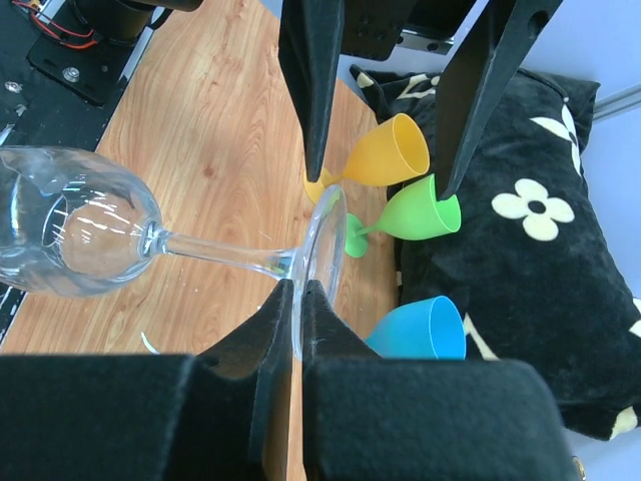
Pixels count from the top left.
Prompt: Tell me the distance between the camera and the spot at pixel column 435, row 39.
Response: about 0.205 m

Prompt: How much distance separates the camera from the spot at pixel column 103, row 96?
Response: about 0.385 m

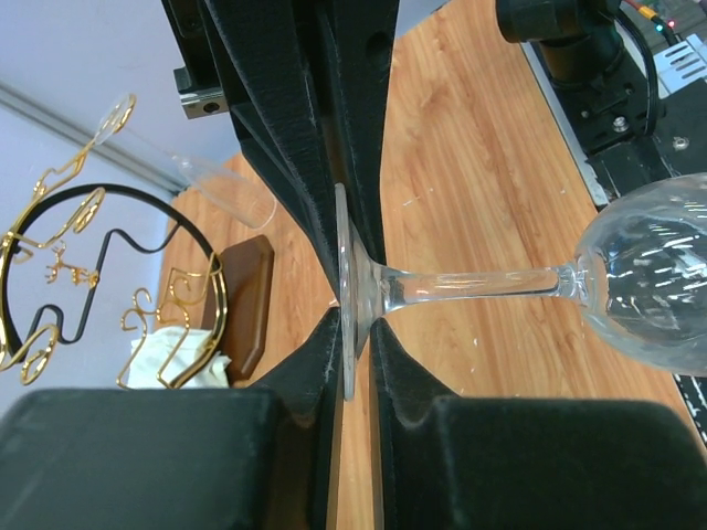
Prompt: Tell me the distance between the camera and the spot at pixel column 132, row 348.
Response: about 0.759 m

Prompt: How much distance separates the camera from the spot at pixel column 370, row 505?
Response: about 0.408 m

